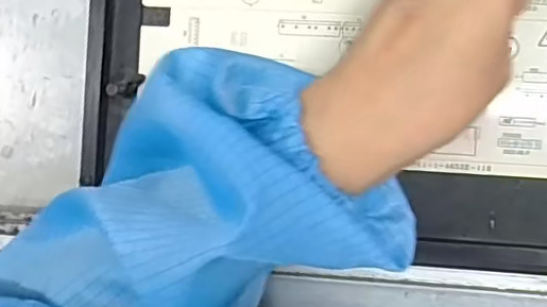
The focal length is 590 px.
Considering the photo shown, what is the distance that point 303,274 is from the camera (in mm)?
346

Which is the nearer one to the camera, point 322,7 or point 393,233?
point 393,233

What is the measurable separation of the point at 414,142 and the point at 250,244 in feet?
0.253

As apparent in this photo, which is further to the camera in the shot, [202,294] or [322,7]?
[322,7]

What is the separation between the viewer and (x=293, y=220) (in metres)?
0.226

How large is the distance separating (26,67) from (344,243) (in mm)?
362

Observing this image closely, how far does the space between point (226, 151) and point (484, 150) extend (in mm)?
169

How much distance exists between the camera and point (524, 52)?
316 millimetres

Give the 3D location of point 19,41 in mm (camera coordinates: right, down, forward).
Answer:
(-199, -91, 504)

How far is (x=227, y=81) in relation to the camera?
27.4cm

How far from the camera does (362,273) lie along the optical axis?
0.344 m

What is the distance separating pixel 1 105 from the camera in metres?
0.512

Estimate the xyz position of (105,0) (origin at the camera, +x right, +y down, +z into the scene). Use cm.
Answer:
(-9.7, -9.2, 36.4)

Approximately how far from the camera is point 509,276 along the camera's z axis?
0.325m

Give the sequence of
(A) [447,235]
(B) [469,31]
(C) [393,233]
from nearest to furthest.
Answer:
(B) [469,31] → (C) [393,233] → (A) [447,235]

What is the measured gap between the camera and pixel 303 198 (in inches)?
8.93

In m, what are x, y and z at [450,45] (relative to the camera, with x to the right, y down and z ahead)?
(0.071, -0.043, 0.227)

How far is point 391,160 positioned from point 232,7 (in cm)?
16.3

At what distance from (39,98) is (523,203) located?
381 mm

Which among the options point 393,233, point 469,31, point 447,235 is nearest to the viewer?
point 469,31

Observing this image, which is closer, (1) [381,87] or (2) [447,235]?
(1) [381,87]

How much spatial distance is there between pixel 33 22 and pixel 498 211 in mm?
388

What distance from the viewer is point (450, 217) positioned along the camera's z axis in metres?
0.334
